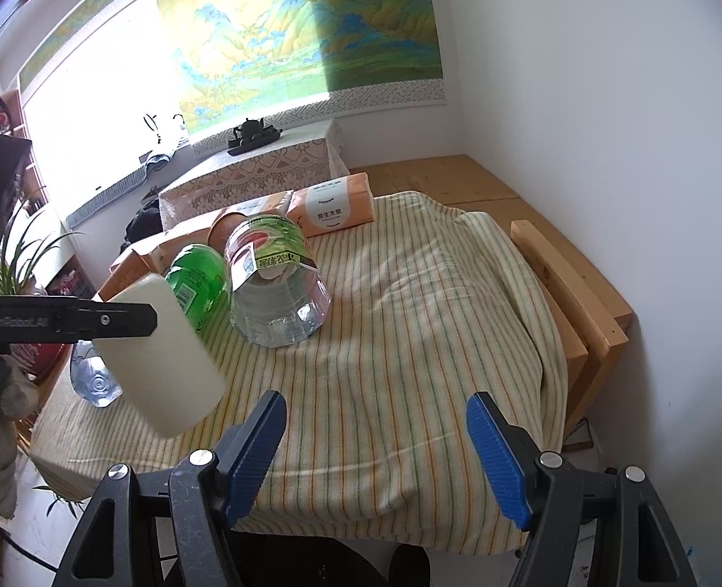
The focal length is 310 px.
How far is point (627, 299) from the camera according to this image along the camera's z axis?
0.588 m

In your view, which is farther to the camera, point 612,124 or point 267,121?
point 267,121

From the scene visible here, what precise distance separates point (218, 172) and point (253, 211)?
79.0 centimetres

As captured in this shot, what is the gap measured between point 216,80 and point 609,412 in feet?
7.518

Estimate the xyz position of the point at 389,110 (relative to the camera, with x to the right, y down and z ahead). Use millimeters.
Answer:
(145, -1012, 1509)

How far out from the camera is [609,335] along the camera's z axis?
22.3 cm

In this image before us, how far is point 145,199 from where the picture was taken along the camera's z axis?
62.00 inches

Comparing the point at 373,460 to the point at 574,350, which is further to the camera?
the point at 574,350

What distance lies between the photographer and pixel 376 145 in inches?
64.46

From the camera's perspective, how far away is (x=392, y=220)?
390 mm

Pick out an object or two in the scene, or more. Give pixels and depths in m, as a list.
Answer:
- wooden bench (566,286): 0.283 m
- striped cloth (398,342): 0.236 m

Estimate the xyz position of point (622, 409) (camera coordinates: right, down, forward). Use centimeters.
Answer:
(74.3, 31.9, 60.9)

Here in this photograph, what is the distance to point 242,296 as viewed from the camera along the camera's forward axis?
217mm

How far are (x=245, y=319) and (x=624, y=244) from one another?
83.6cm

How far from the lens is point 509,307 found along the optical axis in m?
0.272

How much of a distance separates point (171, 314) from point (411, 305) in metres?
0.191

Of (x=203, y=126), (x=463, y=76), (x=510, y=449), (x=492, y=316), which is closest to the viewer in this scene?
(x=510, y=449)

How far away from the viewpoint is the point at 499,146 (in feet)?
3.884
